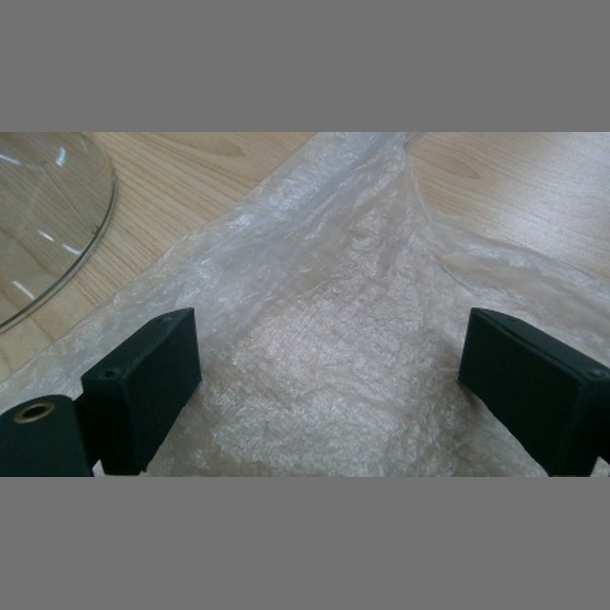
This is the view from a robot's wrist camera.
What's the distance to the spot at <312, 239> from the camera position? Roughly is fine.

About 13 cm.

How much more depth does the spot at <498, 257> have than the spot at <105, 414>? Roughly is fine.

About 6 cm.

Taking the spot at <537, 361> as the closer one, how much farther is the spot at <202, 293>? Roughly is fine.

About 5 cm.

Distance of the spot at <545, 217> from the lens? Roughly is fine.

About 13 cm.

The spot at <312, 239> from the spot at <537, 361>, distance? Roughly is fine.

About 9 cm.

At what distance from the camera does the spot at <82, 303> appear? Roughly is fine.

About 11 cm.

